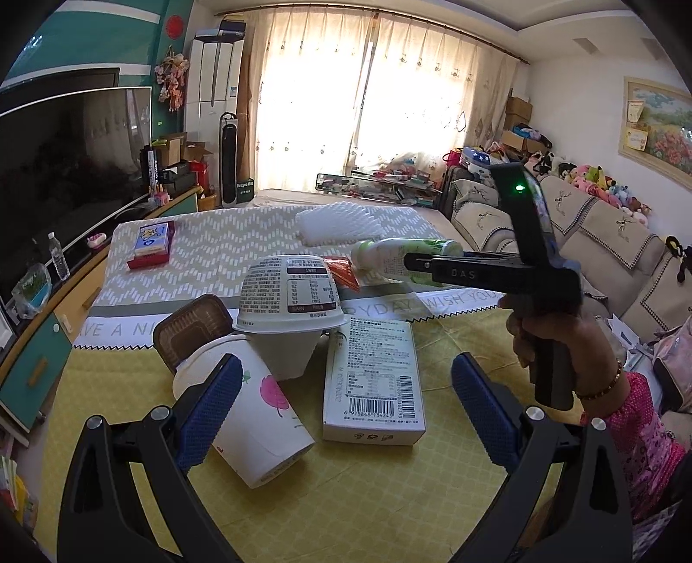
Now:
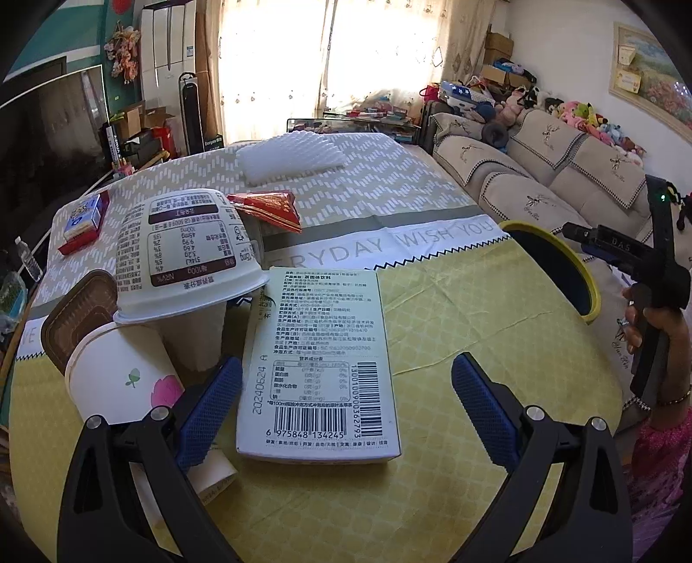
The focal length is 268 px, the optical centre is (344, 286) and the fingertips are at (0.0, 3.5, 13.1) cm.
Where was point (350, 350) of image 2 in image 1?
[395, 368]
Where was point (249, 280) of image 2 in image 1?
[342, 319]
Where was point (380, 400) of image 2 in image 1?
[413, 398]
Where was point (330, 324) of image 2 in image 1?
[382, 352]
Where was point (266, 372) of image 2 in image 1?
[343, 377]
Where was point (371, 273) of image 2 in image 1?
[407, 324]
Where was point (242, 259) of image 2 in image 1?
[338, 305]
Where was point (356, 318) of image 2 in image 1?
[398, 350]
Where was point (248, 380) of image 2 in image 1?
[332, 382]
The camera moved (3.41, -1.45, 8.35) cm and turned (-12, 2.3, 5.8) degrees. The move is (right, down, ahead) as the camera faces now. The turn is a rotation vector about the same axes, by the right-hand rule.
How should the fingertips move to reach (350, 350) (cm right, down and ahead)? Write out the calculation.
Match in image 1: (395, 368)
Lens distortion: too large to triangulate
Depth ≈ 13.3 cm
Right of the camera = (x − centre x) × depth / focal length = (350 − 344) × 13.3 / 268 = 0.3 cm
Down from the camera = (y − centre y) × depth / focal length = (350 − 286) × 13.3 / 268 = 3.2 cm
From the fingertips = (right, down, depth) − fingertips = (0.3, 3.2, 13.3) − (0.0, 3.5, 13.1) = (0.3, -0.3, 0.2) cm
Would closing now pinch that exact spot? yes
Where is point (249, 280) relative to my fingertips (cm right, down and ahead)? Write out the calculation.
Match in image 1: (342, 319)
Lens distortion: small
Corrected for the turn = (342, 319) rotated by (12, -2.3, -5.8) degrees = (332, 263)
Parallax in x = 332 − 249 = 83 px
Pixels from centre = 332 − 344 = -12 px
Depth = (focal length × move right − pixels from centre × move ahead) / parallax = (268 × 3.41 − (-12) × 8.35) / 83 = (913.88 − (-100.2)) / 83 = 1014.08 / 83 = 12.2 cm
Right of the camera ≈ -4.5 cm
Down from the camera ≈ -0.2 cm
From the fingertips = (right, down, depth) − fingertips = (-4.5, -0.2, 12.2) − (0.0, 3.5, 13.1) = (-4.5, -3.7, -0.9) cm
Would closing now pinch that exact spot? no
